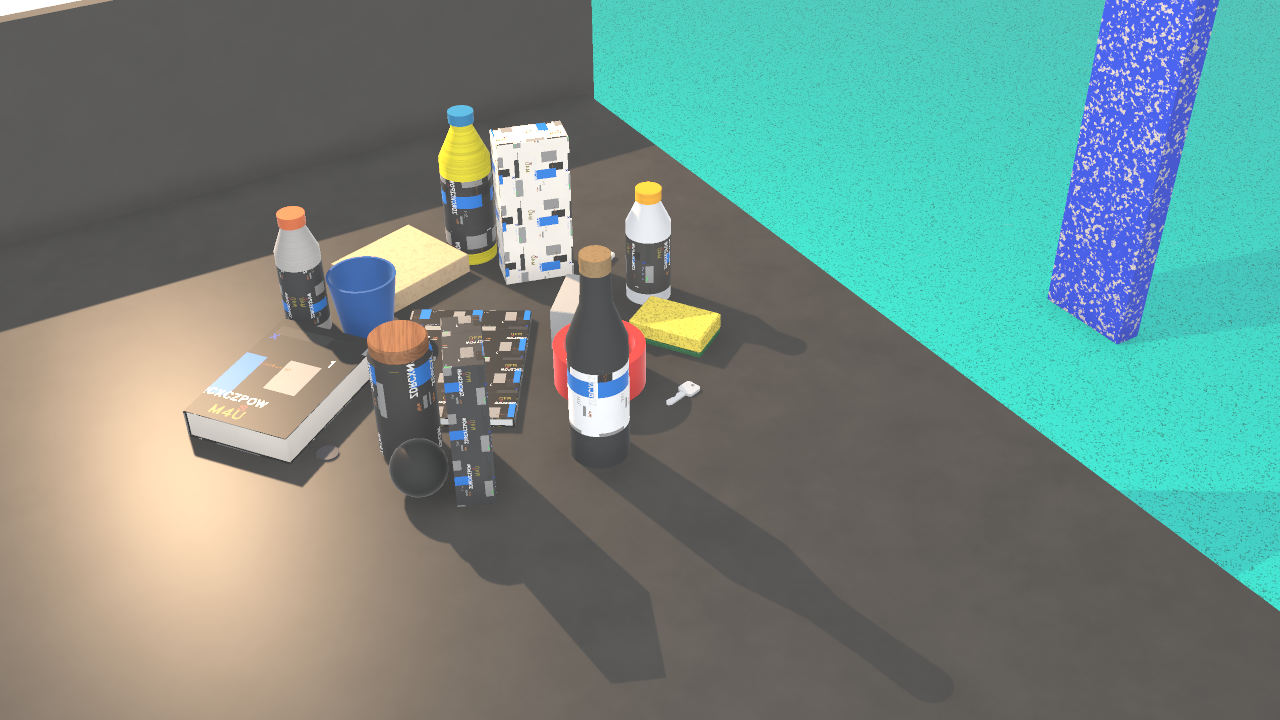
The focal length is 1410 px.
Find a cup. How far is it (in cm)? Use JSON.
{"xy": [358, 302], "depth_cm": 152.9}
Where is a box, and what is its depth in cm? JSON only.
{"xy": [468, 409], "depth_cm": 129.1}
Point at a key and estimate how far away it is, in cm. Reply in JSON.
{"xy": [684, 391], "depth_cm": 150.0}
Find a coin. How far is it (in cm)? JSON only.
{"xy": [327, 453], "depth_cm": 142.1}
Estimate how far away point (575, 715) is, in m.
1.15
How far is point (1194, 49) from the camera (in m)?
2.55
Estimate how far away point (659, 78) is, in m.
3.99
